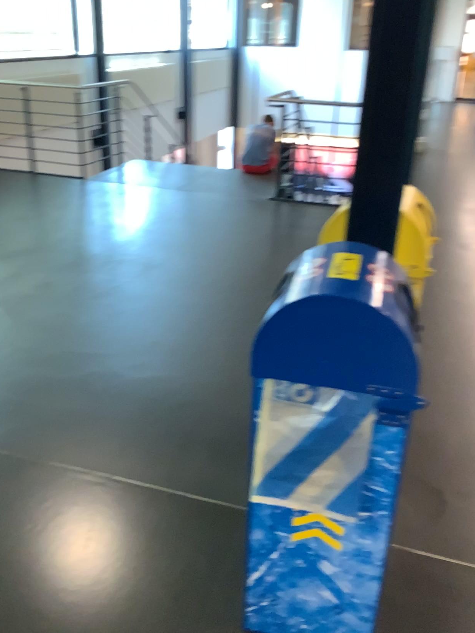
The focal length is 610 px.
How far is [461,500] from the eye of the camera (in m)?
2.29

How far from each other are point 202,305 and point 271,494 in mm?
2307

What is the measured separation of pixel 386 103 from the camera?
5.49 ft

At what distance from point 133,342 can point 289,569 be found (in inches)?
74.9

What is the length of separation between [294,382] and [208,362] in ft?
5.88

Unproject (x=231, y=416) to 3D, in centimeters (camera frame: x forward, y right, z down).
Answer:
(276, -3, 45)

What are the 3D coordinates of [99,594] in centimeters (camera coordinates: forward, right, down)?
(186, -42, 84)

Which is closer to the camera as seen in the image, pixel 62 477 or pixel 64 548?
pixel 64 548

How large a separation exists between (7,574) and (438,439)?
1750 millimetres

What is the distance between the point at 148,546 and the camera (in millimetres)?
2050

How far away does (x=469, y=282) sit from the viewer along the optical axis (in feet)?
14.1

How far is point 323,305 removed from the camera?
1.31 metres

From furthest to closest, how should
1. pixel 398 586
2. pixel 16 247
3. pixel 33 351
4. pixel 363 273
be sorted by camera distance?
1. pixel 16 247
2. pixel 33 351
3. pixel 398 586
4. pixel 363 273

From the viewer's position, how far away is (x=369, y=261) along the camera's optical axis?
58.8 inches

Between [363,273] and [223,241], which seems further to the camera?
[223,241]

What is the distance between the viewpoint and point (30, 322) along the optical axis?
351 centimetres

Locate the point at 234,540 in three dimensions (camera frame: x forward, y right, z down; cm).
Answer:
(211, -1, 77)

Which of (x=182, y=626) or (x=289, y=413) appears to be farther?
(x=182, y=626)

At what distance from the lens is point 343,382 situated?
4.47 ft

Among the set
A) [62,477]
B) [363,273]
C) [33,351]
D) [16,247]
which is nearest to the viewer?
[363,273]

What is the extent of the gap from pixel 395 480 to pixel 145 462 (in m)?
1.24

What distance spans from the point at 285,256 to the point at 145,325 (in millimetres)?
1344

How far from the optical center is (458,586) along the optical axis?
1937mm
